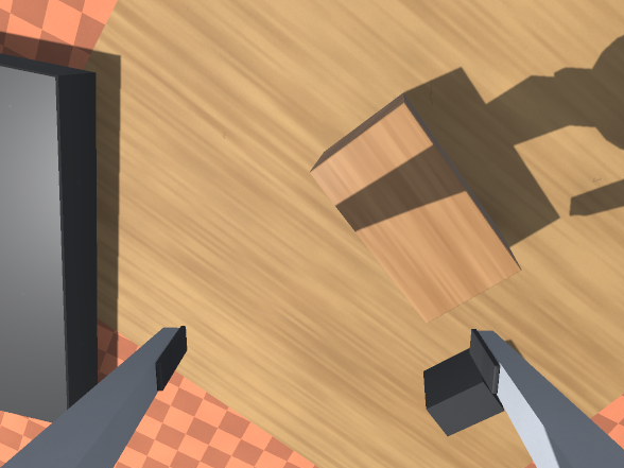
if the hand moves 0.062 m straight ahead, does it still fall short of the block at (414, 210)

no

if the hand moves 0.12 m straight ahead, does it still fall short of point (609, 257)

no

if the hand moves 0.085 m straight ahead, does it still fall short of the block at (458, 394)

no

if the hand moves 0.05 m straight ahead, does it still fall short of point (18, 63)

yes

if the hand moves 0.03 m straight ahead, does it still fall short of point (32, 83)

yes

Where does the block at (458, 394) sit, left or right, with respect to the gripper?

right

